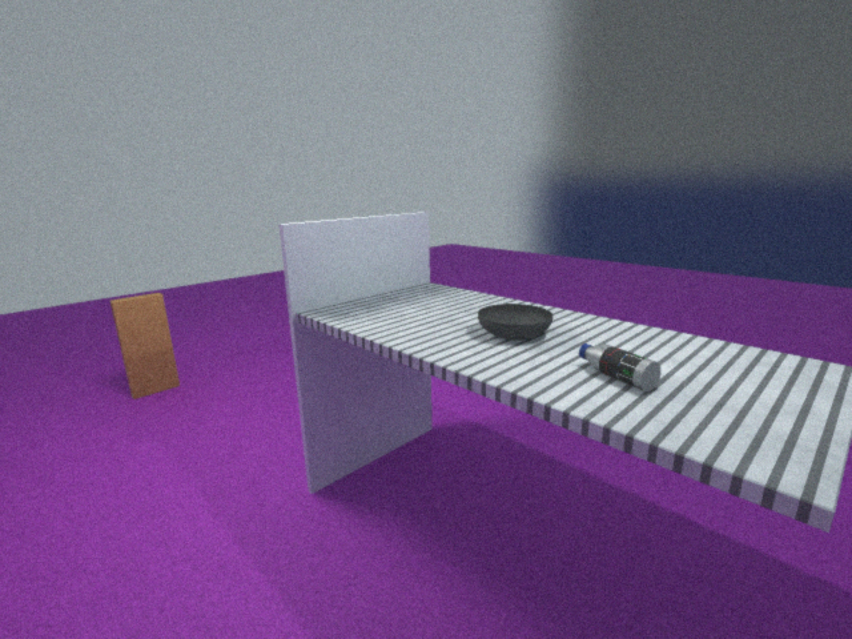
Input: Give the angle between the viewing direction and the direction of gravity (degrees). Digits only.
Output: 73
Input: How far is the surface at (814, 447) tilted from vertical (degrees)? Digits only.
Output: 90
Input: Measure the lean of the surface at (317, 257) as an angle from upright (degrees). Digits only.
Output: 0
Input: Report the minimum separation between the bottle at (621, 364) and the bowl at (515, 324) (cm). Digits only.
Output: 12.5
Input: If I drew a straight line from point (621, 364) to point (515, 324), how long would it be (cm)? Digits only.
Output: 35.8
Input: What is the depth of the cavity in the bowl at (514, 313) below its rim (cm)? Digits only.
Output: 4.7
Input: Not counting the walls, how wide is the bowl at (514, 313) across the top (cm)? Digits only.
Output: 16.8
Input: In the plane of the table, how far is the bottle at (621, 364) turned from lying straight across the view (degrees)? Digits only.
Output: 60
